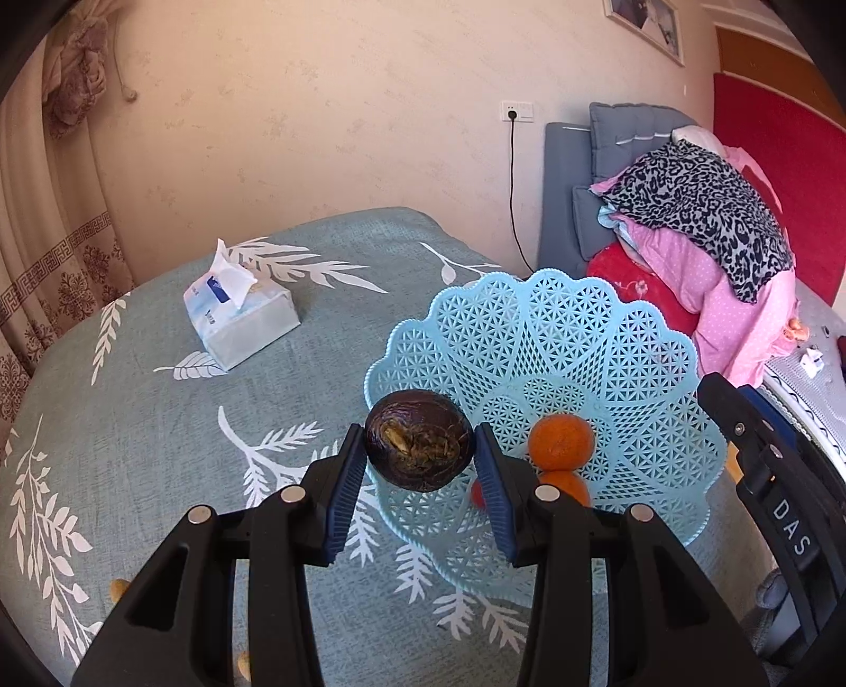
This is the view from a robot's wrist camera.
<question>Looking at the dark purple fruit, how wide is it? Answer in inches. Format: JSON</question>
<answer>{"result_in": 1.5}</answer>
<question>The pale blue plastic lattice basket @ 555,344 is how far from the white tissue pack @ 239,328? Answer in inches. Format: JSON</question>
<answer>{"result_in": 10.3}</answer>
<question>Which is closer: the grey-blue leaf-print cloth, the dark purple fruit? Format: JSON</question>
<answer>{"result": "dark purple fruit"}</answer>
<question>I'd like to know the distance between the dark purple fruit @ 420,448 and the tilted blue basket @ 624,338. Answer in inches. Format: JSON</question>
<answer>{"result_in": 7.2}</answer>
